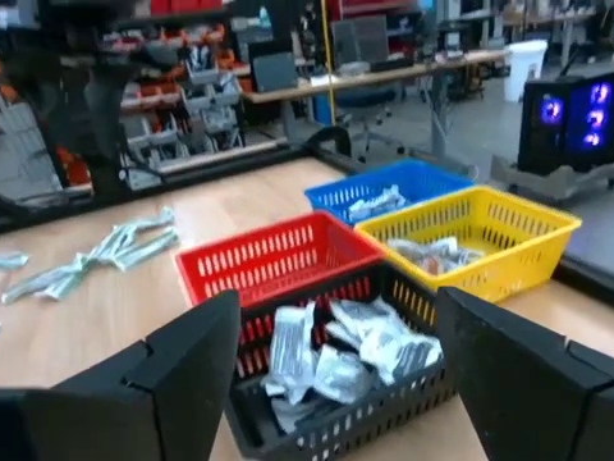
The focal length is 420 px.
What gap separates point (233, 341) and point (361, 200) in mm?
393

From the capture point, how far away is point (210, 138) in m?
2.363

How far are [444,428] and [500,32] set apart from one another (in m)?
5.666

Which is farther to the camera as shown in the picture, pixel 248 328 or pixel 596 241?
pixel 596 241

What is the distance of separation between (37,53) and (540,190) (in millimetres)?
2441

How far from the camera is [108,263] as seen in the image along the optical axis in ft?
1.633

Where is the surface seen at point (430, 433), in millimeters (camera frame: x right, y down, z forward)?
(72, 119, 244)

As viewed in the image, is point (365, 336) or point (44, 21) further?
point (44, 21)

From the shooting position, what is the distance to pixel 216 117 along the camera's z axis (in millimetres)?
2291

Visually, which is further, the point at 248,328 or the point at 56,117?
the point at 56,117

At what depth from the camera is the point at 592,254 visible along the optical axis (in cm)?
177.1

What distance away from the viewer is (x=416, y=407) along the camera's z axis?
248mm

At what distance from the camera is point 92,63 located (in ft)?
1.128

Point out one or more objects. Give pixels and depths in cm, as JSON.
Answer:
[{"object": "packets", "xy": [342, 375], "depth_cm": 25.2}]

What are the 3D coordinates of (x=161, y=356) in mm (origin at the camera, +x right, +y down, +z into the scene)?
(-24, 21, 67)

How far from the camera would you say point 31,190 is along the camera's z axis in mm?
2628

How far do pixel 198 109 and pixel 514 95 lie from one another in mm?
3547

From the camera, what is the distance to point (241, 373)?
297 mm
